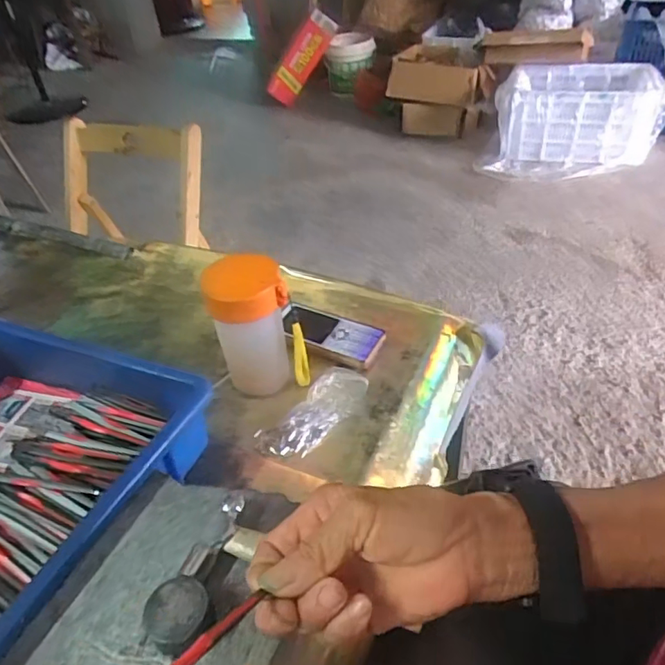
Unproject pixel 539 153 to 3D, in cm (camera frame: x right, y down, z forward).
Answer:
(78.5, -68.0, 205.8)

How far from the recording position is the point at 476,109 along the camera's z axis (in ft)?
7.370

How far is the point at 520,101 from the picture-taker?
75.23 inches

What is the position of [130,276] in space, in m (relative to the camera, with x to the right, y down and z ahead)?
(-0.266, -0.073, 0.714)

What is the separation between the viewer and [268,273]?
46.7 cm

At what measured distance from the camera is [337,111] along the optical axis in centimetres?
264.9

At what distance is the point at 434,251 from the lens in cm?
165.8

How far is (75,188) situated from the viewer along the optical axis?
1.218 meters

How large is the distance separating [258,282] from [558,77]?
7.098ft

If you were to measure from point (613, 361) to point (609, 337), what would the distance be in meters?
0.085

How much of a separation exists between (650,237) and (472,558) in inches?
66.80

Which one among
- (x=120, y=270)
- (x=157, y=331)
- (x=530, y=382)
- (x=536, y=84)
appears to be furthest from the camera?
(x=536, y=84)

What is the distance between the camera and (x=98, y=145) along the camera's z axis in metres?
1.174

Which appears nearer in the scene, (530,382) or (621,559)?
(621,559)

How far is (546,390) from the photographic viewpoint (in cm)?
123.2

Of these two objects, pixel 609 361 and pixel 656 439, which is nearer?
pixel 656 439

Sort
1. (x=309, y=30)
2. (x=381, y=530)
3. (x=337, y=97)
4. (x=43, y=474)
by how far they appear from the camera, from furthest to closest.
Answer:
(x=337, y=97)
(x=309, y=30)
(x=43, y=474)
(x=381, y=530)

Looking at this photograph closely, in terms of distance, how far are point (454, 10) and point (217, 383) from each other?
251.8 cm

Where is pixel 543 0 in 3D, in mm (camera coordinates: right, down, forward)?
(841, -1325, 2162)

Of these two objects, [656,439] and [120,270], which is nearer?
[120,270]

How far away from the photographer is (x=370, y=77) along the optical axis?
2.294m

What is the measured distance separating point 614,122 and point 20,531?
214.9cm

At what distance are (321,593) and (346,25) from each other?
2.836 metres
